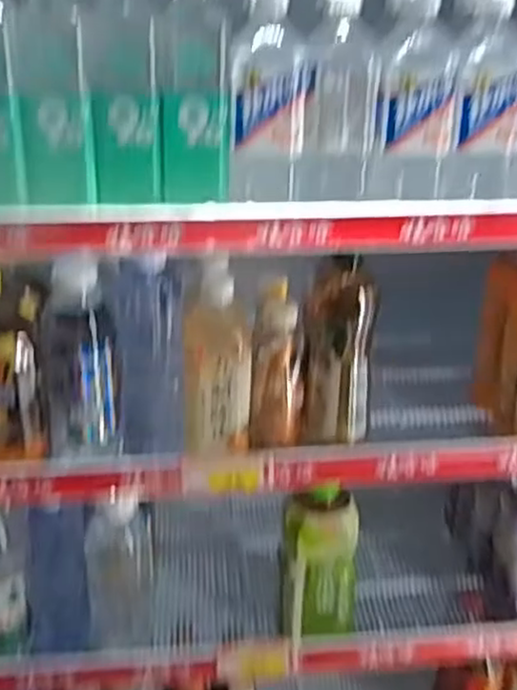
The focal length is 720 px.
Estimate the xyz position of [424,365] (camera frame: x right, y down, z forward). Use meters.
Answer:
(0.254, 0.027, 1.111)

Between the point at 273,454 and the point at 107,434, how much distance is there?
165 mm

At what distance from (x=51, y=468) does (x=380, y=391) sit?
583 millimetres

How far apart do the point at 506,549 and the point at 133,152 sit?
0.610 metres

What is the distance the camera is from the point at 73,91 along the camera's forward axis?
1.844ft

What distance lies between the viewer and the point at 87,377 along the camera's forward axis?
0.687m

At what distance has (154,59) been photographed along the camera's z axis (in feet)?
1.845

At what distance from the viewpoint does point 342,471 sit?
0.737 m

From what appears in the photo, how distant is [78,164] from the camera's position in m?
0.591

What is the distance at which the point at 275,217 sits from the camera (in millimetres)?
608

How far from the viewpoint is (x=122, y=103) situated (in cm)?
57.3

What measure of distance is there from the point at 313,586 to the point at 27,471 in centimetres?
33.3

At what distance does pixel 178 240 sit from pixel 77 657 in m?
0.508

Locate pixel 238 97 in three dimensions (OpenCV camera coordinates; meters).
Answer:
(-0.016, -0.203, 0.572)

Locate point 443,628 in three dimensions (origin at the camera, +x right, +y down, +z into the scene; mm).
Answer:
(221, 334, 903)

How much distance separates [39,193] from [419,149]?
32.6cm

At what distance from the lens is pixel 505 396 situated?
767 millimetres

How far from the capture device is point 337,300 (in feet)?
2.219
